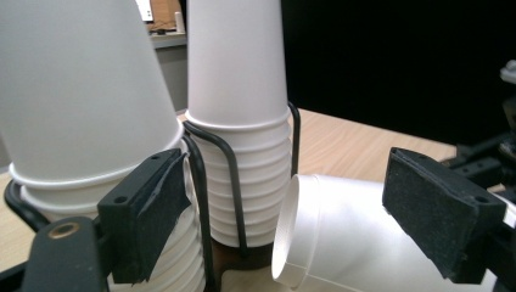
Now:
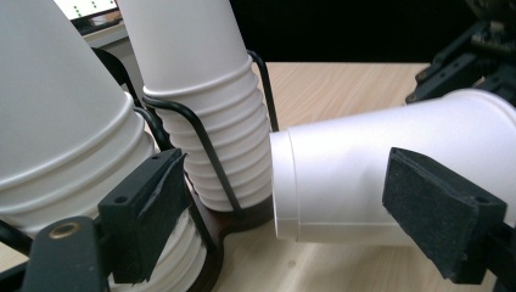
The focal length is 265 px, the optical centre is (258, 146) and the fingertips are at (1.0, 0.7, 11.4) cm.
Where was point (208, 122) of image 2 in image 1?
[241, 159]
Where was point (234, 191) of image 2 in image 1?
[245, 229]
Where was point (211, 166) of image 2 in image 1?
[232, 200]
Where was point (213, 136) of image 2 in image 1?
[242, 174]
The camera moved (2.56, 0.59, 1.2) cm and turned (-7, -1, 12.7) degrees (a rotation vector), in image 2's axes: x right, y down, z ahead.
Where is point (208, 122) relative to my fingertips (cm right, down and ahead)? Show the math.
Match in image 1: (241, 159)
Lens distortion: small
With the camera's turn undone = (241, 159) rotated by (7, 1, -12.7) degrees = (245, 130)
Disparity in x = 245 - 208 = 37 px
Pixels from centre = 245 - 258 = -13 px
Depth = (focal length * move right - pixels from centre * move ahead) / disparity = (265 * 2.56 - (-13) * 1.2) / 37 = (678.4 - (-15.6)) / 37 = 694 / 37 = 18.8 cm
Right of the camera = (x - centre x) * depth / focal length = (208 - 258) * 18.8 / 265 = -3.5 cm
Down from the camera = (y - centre y) * depth / focal length = (122 - 146) * 18.8 / 265 = -1.7 cm
From the fingertips = (right, down, depth) - fingertips = (-3.5, -1.7, 18.8) - (1.0, 0.7, 11.4) = (-4.5, -2.4, 7.4) cm
Between the fingers? no
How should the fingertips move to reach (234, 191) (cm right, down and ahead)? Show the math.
Match in image 1: (245, 229)
Lens distortion: small
With the camera's turn undone = (245, 229) rotated by (7, 1, -12.7) degrees = (264, 195)
Disparity in x = 264 - 234 = 30 px
Pixels from centre = 264 - 258 = 6 px
Depth = (focal length * move right - pixels from centre * move ahead) / disparity = (265 * 2.56 - 6 * 1.2) / 30 = (678.4 - 7.2) / 30 = 671.2 / 30 = 22.4 cm
Right of the camera = (x - centre x) * depth / focal length = (234 - 258) * 22.4 / 265 = -2.0 cm
Down from the camera = (y - centre y) * depth / focal length = (191 - 146) * 22.4 / 265 = 3.8 cm
From the fingertips = (right, down, depth) - fingertips = (-2.0, 3.8, 22.4) - (1.0, 0.7, 11.4) = (-3.0, 3.1, 11.0) cm
Between the fingers? no
